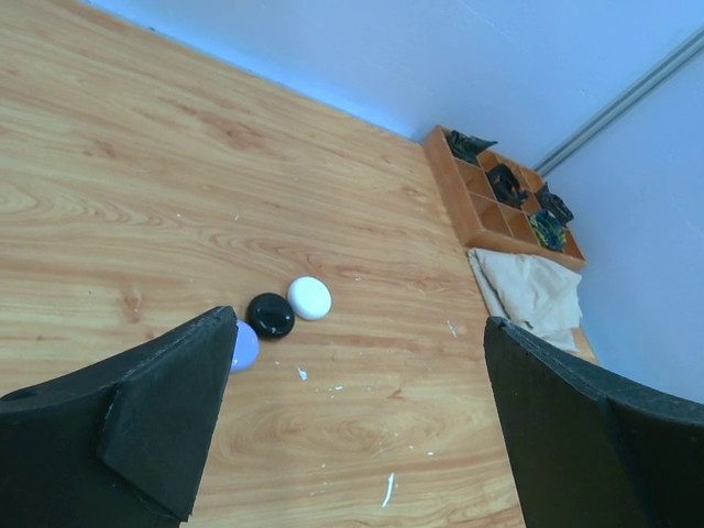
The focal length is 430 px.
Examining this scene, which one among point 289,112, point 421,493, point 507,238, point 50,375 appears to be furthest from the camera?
point 507,238

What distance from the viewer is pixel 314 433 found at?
39.8 centimetres

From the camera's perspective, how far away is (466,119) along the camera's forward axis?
871 millimetres

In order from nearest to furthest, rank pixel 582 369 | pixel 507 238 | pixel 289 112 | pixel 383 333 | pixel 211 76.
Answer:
pixel 582 369
pixel 383 333
pixel 211 76
pixel 289 112
pixel 507 238

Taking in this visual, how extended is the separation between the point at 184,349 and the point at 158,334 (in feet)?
0.951

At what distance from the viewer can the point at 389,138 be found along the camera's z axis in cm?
80.4

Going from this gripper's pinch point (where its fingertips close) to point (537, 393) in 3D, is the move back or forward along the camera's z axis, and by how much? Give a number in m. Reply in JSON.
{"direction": "back", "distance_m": 0.048}

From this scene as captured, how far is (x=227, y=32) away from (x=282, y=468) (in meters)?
0.598

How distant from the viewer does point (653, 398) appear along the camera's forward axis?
77mm

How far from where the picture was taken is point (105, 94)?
1.559ft

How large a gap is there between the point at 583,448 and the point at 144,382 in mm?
89

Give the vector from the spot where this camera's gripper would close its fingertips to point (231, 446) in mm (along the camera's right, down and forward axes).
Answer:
(-104, 128, 202)

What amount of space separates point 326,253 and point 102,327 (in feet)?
0.865

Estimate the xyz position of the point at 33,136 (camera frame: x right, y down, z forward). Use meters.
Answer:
(-0.306, -0.123, 0.399)

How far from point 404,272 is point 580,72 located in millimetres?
575

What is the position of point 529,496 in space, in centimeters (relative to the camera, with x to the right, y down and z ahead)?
(4.2, 5.7, 10.6)

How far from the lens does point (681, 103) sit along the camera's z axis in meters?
0.822

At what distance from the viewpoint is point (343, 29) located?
663 mm

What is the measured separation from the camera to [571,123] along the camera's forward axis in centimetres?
93.9

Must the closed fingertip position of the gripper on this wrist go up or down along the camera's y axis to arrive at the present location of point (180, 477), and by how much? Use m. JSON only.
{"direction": "down", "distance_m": 0.035}

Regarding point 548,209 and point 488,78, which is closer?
point 488,78

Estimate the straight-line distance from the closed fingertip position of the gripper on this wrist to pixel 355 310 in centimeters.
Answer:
36.6

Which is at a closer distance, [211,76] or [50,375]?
[50,375]

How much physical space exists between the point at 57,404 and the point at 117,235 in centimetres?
37.3

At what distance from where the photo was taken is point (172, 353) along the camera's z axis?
0.103m

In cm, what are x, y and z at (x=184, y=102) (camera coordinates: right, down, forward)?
(-22.1, -20.9, 54.1)

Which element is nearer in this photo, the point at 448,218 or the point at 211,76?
the point at 211,76
